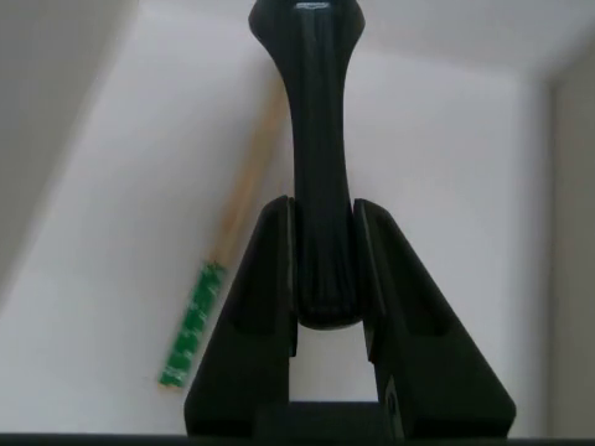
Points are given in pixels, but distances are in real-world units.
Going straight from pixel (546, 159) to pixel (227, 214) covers 20 centimetres.
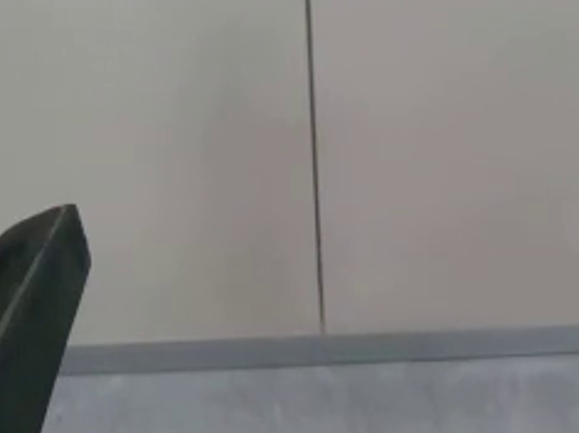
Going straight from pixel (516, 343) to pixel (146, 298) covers 44 centimetres.
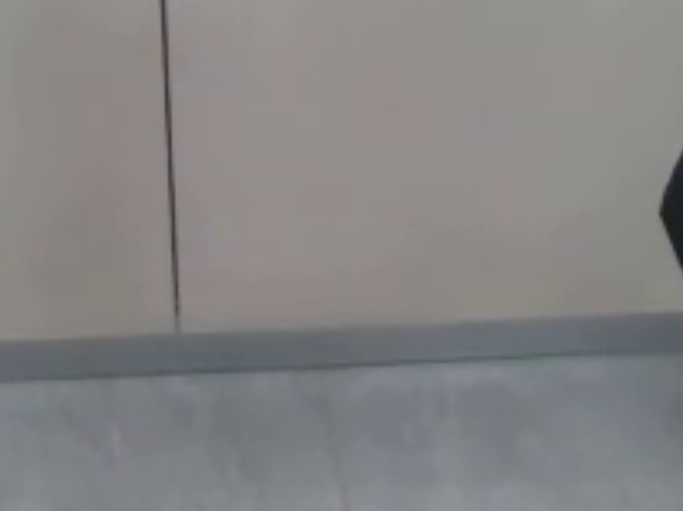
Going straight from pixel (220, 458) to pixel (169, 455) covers 4 centimetres.
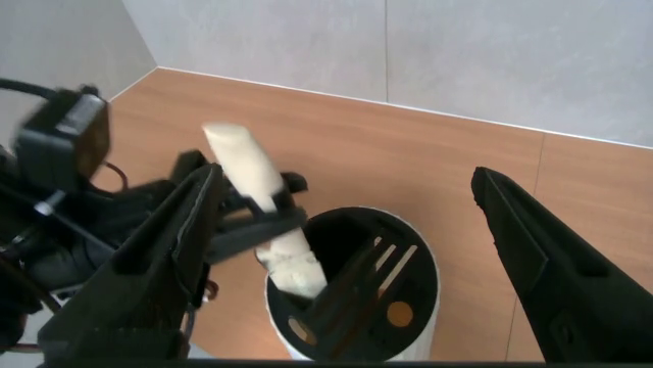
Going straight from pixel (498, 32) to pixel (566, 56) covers 11 centimetres.
